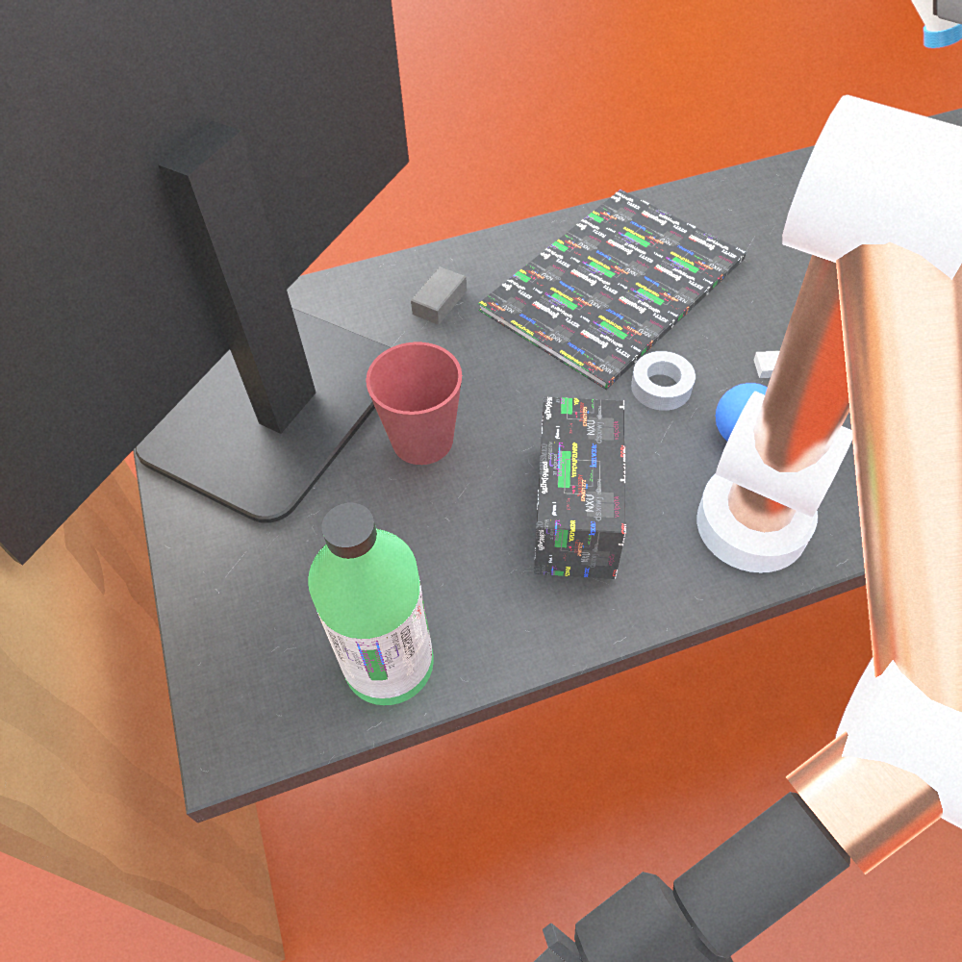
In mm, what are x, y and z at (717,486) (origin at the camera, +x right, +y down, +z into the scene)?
(192, 4, 692)

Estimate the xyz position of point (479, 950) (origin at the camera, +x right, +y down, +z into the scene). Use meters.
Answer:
(-0.002, 0.600, 1.087)

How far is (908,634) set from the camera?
0.386 meters

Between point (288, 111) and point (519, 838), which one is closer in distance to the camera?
point (288, 111)

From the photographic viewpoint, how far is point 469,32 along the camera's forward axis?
2356mm

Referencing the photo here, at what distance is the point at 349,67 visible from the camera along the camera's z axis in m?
0.692

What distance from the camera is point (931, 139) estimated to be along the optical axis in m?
0.356

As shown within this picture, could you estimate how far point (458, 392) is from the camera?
2.283 ft

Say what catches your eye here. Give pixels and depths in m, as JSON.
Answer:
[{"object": "box", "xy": [581, 489], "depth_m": 0.649}]

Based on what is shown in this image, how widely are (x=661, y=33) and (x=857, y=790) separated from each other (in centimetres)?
239.2

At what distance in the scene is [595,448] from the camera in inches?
26.37

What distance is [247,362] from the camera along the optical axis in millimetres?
695

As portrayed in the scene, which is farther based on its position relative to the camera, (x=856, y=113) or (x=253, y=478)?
(x=253, y=478)

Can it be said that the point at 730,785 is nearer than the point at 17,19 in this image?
No

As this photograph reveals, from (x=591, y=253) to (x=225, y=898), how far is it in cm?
77.9

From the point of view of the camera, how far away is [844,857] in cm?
39.4

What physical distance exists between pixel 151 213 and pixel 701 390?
49.3 cm

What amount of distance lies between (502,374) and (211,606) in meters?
0.338
